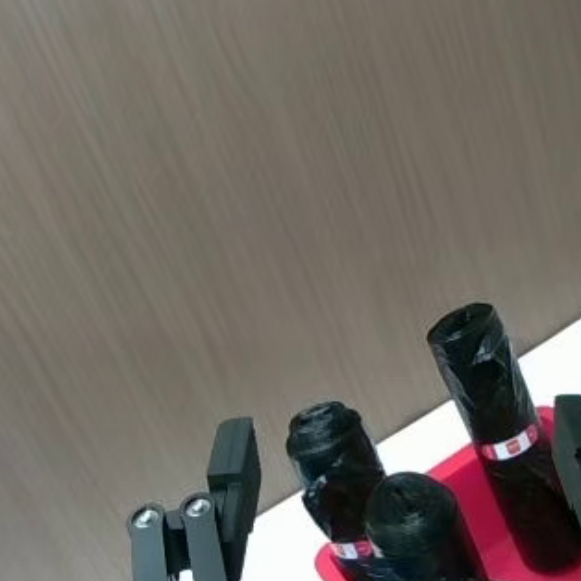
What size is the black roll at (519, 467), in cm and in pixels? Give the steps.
Real span ≈ 16.2 cm
Edges: (456, 309), (559, 567)
Span in the image = sqrt((559 - 456)^2 + (567 - 309)^2) = 278 px
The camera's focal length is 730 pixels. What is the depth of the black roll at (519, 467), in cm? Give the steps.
Depth = focal length * real span / span in the image = 730 * 16.2 / 278 = 42.5 cm
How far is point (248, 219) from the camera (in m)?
0.542
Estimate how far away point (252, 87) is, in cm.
53.0
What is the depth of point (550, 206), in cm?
66.5
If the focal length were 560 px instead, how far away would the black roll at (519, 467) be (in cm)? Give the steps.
Depth = focal length * real span / span in the image = 560 * 16.2 / 278 = 32.6 cm
